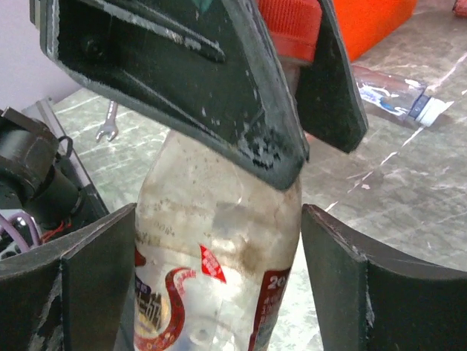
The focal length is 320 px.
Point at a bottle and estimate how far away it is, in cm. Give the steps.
Location: (389, 91)
Edge pixels: (392, 114), (402, 77)
Size in pixels = sqrt((402 - 392)**2 + (114 - 77)**2) = 38 px
Actual size ~ 4.8 cm
Distance = focal length * actual size / size in pixels = 320 * 4.8 / 38 = 40.4 cm
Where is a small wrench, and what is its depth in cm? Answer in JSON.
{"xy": [109, 131], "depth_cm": 52.1}
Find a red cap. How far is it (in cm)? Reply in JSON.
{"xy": [290, 12], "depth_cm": 9.0}
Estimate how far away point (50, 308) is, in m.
0.076
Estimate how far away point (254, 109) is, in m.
0.084
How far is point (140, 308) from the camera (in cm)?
12.3
